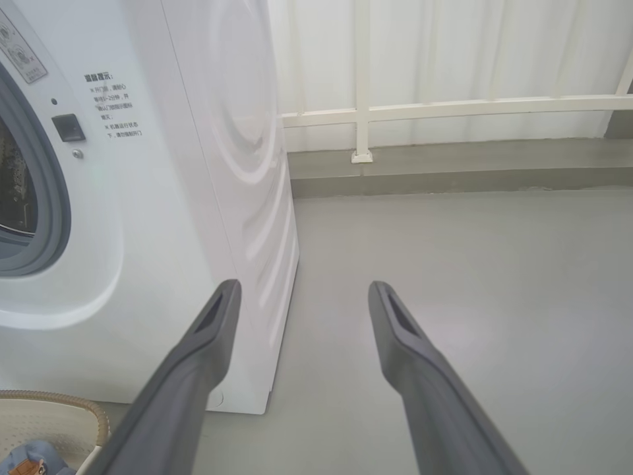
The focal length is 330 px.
need distance the white rail at (466, 105) to the pale curtain at (466, 46)
About 0.168 metres

How far is the white rail at (466, 105) from where the picture was taken?
About 1.059 metres

Would you say the spot at (614, 103) or the spot at (45, 45) is farther from the camera?
The spot at (614, 103)

How far is it from the spot at (599, 109) over to the spot at (45, 45)?
About 1.347 metres

i need the depth for the pale curtain at (466, 46)
About 1.038 metres

closest to cam between the spot at (171, 113) and the spot at (328, 190)?
The spot at (171, 113)

Compute the norm of the vector from the spot at (171, 113) to the spot at (328, 190).
About 0.876 metres

